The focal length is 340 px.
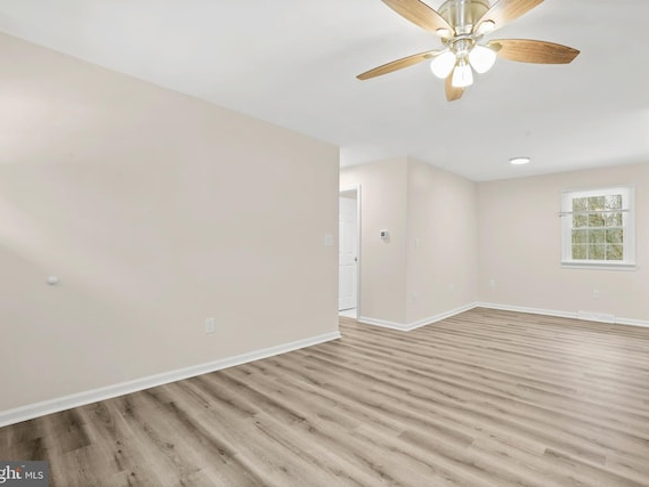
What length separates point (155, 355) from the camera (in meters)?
2.76

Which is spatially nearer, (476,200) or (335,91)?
(335,91)

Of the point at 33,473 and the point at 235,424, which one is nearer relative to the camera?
the point at 33,473

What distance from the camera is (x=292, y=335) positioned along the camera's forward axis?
3744 millimetres

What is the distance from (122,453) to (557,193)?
643 cm

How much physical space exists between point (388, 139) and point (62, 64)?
2.98 metres

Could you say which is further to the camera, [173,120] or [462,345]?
[462,345]

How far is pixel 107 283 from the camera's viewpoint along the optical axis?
8.29 feet

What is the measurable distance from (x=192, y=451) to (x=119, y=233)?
160 centimetres

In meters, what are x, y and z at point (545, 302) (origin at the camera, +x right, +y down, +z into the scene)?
(3.71, 0.99, 5.66)

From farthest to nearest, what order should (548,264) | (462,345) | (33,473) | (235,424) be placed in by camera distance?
1. (548,264)
2. (462,345)
3. (235,424)
4. (33,473)

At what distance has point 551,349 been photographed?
368 cm

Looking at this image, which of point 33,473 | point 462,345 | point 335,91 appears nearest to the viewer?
point 33,473

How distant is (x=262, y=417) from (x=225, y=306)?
1.21 metres

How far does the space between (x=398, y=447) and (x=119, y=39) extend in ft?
9.68

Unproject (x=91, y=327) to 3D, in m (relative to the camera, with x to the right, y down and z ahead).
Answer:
(-1.62, 0.59, 2.46)

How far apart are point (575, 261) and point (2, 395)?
269 inches

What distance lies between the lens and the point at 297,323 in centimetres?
379

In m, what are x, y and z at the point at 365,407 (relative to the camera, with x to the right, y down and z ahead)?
(0.29, 1.13, 2.36)

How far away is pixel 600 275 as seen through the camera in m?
5.15

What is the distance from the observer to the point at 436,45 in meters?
2.15

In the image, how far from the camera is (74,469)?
5.69 ft

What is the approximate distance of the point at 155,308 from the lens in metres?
2.76
